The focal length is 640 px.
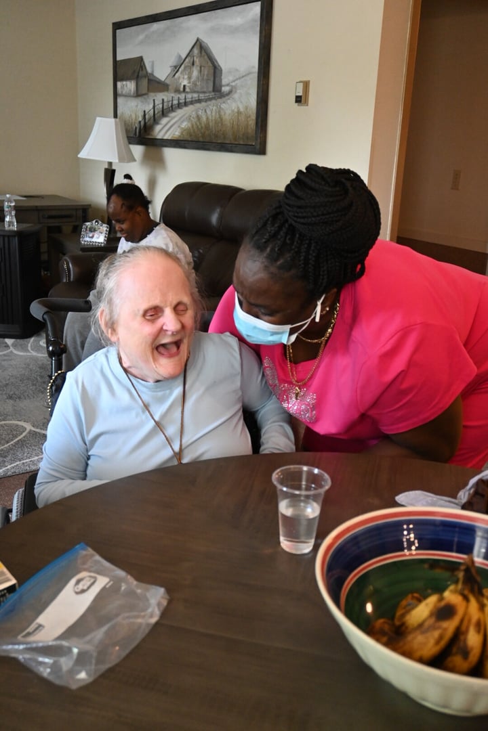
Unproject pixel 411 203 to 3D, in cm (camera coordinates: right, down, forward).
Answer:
(146, -141, 557)

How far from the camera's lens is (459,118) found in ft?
16.8

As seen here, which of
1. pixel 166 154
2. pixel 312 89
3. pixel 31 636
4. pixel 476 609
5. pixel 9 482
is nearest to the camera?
pixel 476 609

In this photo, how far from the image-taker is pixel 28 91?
19.2 ft

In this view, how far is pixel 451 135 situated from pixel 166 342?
15.2 feet

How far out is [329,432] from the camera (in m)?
1.38

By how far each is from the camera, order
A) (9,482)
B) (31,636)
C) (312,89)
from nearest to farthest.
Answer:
1. (31,636)
2. (9,482)
3. (312,89)

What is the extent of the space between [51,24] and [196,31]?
2.16 metres

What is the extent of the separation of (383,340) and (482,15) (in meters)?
4.68

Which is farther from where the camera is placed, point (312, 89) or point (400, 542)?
point (312, 89)

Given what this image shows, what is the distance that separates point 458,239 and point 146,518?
4.87 m

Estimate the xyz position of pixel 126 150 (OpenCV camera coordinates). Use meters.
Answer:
(-0.92, -1.68, 4.99)

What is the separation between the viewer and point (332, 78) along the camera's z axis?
3.50 meters

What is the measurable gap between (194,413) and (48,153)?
548 centimetres

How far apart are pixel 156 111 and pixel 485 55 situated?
8.33 feet

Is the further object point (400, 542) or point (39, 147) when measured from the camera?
point (39, 147)

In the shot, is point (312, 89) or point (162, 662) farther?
point (312, 89)

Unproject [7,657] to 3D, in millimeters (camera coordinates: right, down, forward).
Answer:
(-265, 328, 716)

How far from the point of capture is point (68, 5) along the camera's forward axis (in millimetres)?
5879

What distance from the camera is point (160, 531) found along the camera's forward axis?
0.95 m

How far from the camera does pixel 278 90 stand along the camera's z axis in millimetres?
3889

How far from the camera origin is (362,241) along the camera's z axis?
114cm

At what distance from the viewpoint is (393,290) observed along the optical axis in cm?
123
